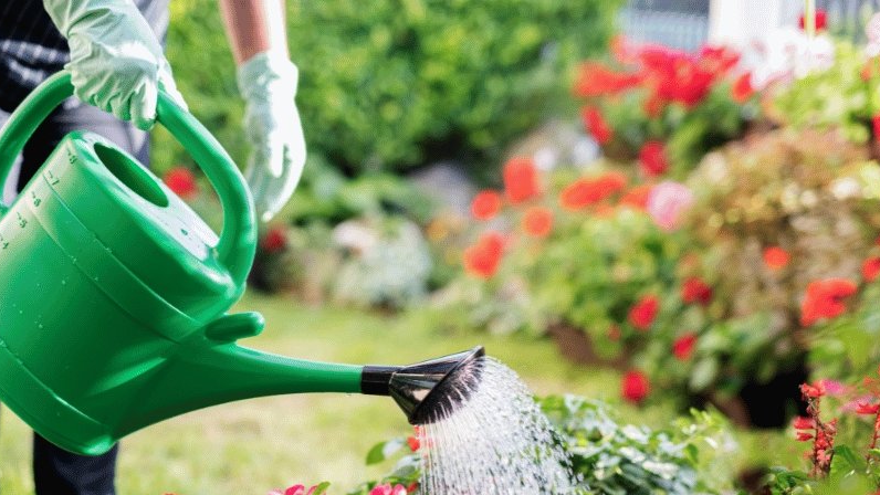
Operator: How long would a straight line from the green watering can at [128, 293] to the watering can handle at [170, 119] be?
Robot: The vector from the green watering can at [128, 293] to the watering can handle at [170, 119] has a length of 0.6 feet.
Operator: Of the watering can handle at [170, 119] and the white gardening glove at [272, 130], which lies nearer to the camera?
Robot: Depth-wise, of the watering can handle at [170, 119] and the white gardening glove at [272, 130], the nearer is the watering can handle.
